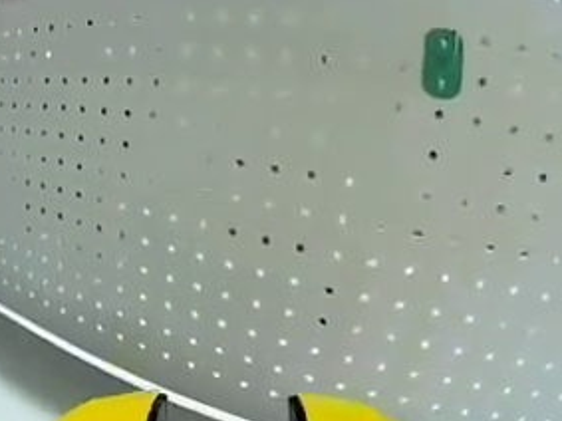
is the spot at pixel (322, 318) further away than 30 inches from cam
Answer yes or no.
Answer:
no
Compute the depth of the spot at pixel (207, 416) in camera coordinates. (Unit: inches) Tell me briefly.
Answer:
Around 13.5 inches.
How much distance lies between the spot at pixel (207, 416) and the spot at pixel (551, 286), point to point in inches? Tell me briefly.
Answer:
Best guess: 11.7 inches.
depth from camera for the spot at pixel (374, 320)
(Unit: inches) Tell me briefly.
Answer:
Depth: 11.2 inches.
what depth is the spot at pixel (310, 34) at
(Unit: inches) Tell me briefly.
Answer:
About 10.2 inches.
